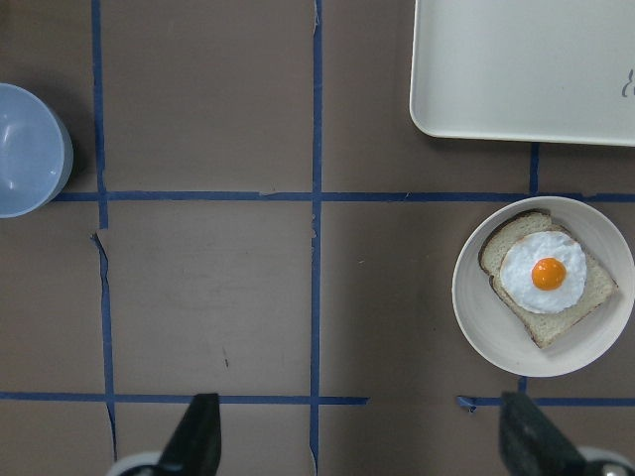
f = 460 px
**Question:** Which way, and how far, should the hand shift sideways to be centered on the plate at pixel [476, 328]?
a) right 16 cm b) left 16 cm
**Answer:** a

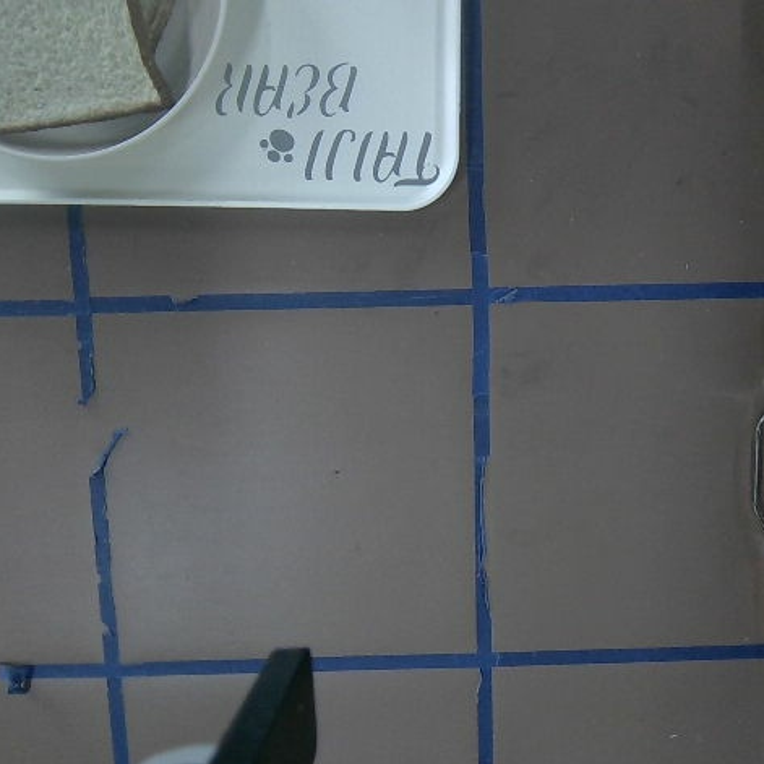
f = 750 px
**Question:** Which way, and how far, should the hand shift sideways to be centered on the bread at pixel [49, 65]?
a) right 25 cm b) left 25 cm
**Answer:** b

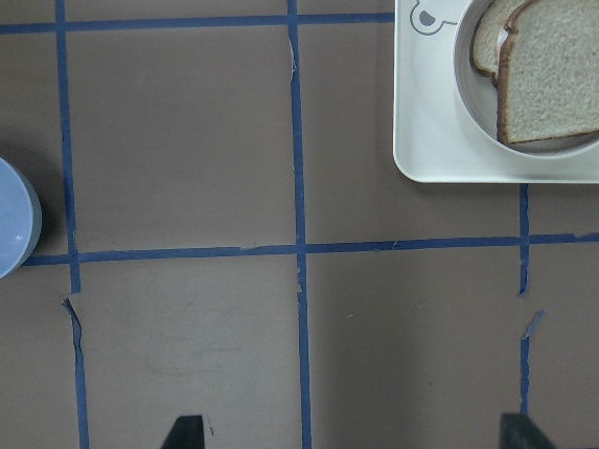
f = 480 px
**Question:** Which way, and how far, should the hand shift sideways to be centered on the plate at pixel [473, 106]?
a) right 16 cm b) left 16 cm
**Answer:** a

